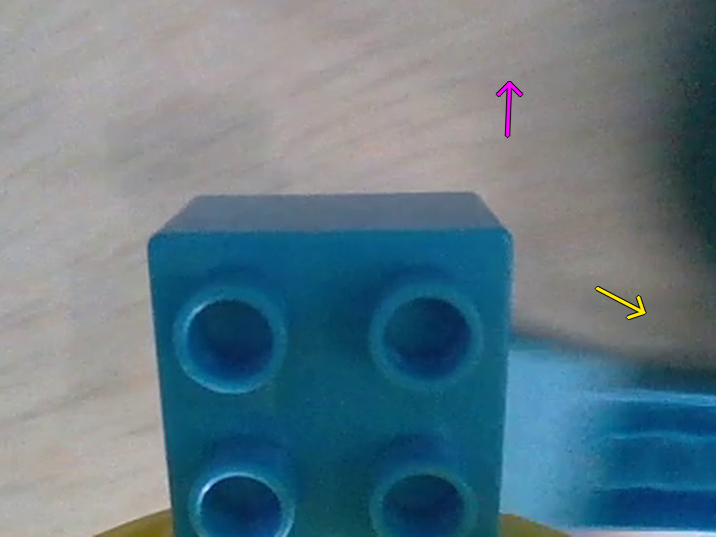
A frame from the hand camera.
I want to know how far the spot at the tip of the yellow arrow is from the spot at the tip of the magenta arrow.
about 64 millimetres
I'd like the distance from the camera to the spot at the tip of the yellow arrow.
about 180 millimetres
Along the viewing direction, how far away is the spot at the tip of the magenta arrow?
about 165 millimetres
